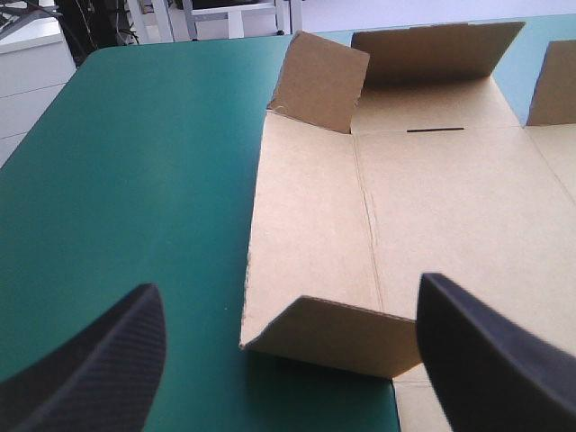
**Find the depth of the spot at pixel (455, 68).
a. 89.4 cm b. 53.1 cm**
b

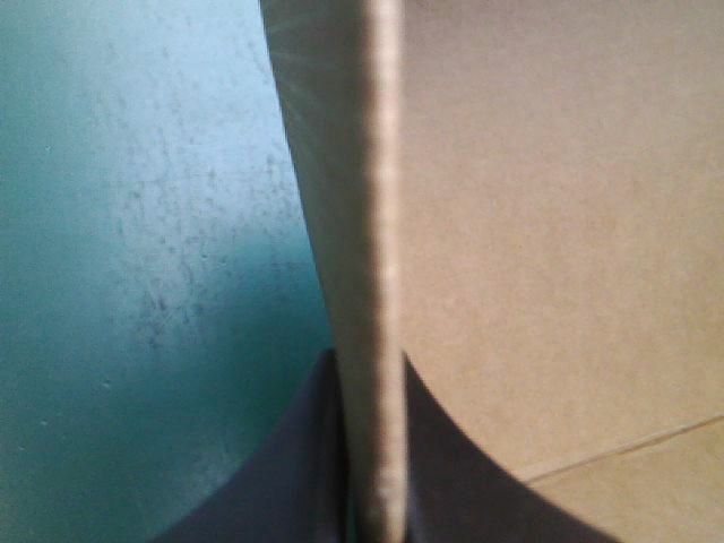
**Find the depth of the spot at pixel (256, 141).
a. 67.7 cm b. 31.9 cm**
b

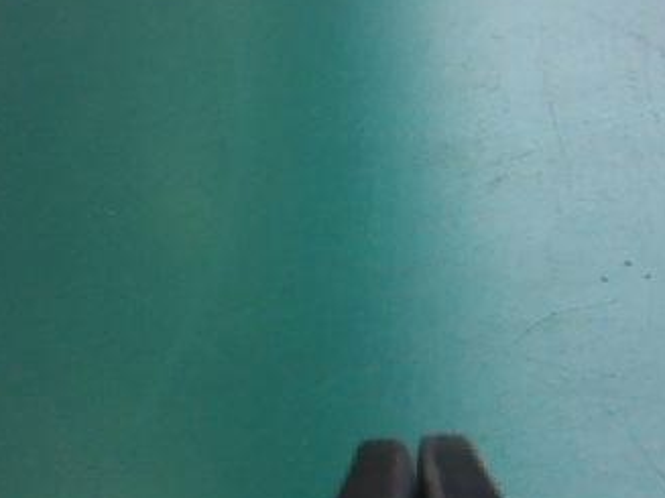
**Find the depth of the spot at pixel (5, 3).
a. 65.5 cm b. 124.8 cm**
a

